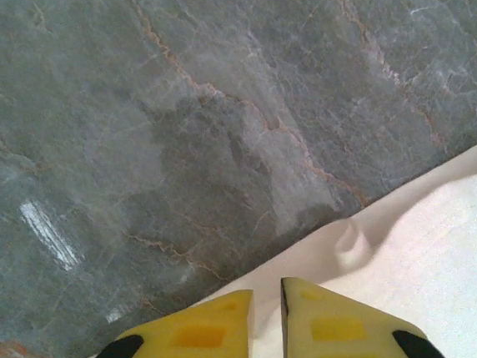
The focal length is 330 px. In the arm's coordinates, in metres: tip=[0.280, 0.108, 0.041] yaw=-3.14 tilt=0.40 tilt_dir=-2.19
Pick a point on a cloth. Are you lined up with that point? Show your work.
Cloth: pixel (438, 254)
Where the gripper would land: (247, 255)
Error right in the image ≈ 0.084 m
Error up in the image ≈ -0.007 m
Image right, in the arm's axes = (cos(yaw), sin(yaw)) = (cos(-3.14), sin(-3.14)) = (-1.000, -0.002)
Image up, in the arm's axes = (-sin(yaw), cos(yaw)) = (0.002, -1.000)
Move = error right × image right + error up × image up = 0.084 × (-1.000, -0.002) + (-0.007) × (0.002, -1.000) = (-0.084, 0.007) m
Target = tip + move = (0.280, 0.108) + (-0.084, 0.007) = (0.196, 0.115) m
Distance to move = √((-0.084)² + 0.007²) = 0.084 m
Lined up (within 0.02 m)? 0.084 ≥ 0.02, so no
